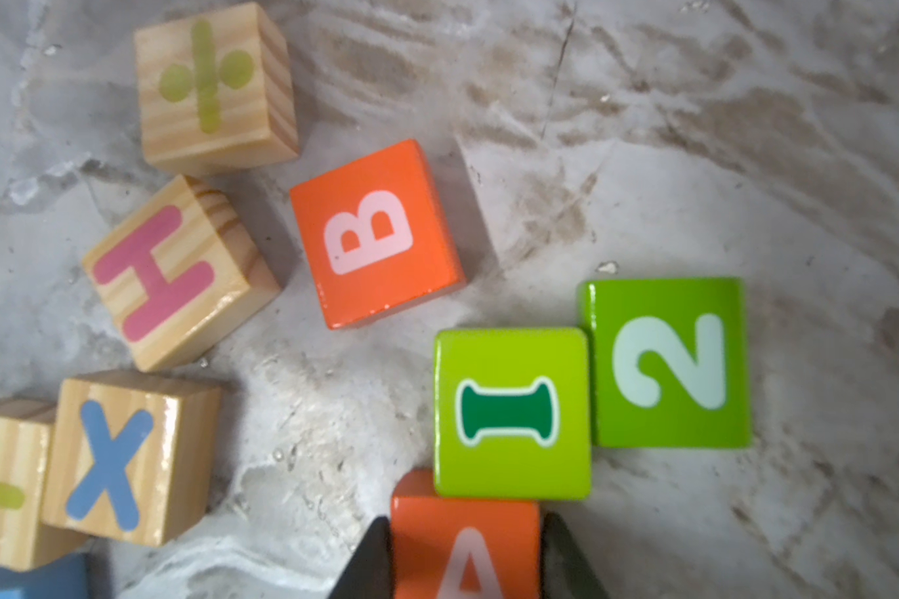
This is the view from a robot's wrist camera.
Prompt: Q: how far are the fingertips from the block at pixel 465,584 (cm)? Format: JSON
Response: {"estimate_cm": 1.1}

